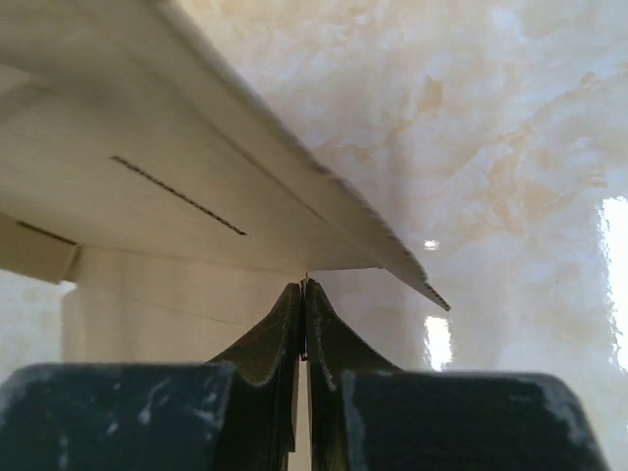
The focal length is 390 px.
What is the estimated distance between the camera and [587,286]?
0.653 ft

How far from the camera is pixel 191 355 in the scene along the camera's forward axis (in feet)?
0.74

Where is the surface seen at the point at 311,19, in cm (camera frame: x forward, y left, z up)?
(25.6, 0.2, 14.7)

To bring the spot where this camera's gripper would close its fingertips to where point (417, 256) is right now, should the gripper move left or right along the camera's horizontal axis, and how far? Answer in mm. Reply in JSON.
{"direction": "right", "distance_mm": 67}

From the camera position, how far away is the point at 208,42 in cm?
29.0

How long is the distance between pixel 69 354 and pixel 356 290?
21.4 centimetres

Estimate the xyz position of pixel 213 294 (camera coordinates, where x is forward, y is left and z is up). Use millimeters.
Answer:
(220, 57, -32)

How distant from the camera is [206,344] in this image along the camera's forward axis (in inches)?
8.75

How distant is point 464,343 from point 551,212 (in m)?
0.09

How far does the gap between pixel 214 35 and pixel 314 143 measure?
0.12 meters

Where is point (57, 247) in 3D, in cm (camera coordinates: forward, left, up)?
(25.4, 17.1, -0.6)

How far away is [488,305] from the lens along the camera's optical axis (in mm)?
219

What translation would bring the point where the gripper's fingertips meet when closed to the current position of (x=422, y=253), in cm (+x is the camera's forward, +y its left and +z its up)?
(8.4, -6.9, 1.1)

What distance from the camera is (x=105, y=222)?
199 mm

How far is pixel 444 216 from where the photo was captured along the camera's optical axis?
8.93 inches

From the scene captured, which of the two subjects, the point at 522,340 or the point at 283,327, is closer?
the point at 283,327

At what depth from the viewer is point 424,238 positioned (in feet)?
0.76

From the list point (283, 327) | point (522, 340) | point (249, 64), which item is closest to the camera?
point (283, 327)

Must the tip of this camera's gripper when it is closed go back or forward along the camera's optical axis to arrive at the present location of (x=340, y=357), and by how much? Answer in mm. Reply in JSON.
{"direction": "back", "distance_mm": 69}

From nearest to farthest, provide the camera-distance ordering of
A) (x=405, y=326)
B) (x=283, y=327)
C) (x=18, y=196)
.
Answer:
(x=283, y=327) < (x=18, y=196) < (x=405, y=326)

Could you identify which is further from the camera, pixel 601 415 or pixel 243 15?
pixel 243 15

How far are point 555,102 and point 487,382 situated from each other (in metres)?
0.22

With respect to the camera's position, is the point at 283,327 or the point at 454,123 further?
the point at 454,123

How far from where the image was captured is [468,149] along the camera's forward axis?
0.721ft

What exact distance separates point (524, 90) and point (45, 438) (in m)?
0.24

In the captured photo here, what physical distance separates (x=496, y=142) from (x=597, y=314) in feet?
0.34

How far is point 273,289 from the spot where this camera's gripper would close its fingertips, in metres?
0.06
